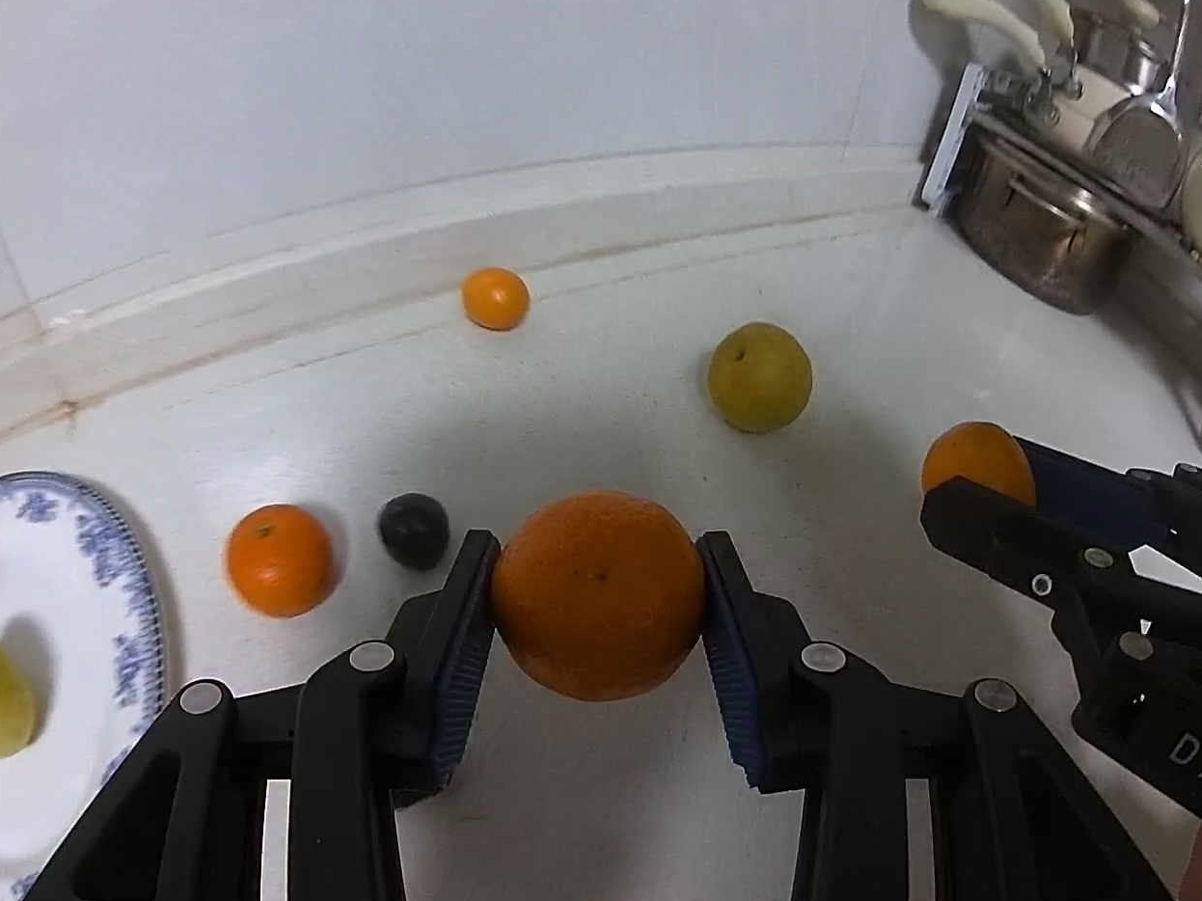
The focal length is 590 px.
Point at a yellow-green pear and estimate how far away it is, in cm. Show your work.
Position in the image: (759, 377)
Edge pixels: (734, 330), (783, 428)
Size in pixels = √((783 − 734)² + (428 − 330)²) = 110 px
True size ≈ 4.8 cm
Depth = focal length × true size / size in pixels = 590 × 4.8 / 110 = 25.7 cm
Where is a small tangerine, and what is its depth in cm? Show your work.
Position in the image: (496, 297)
Edge pixels: (461, 299), (531, 299)
Size in pixels = 531 − 461 = 70 px
True size ≈ 3.6 cm
Depth = focal length × true size / size in pixels = 590 × 3.6 / 70 = 30.3 cm
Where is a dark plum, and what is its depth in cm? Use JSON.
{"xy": [414, 531], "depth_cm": 19.6}
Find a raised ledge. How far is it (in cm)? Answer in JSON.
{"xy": [217, 289], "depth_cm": 25.2}
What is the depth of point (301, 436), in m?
0.245
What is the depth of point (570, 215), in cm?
33.9
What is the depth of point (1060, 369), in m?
0.354
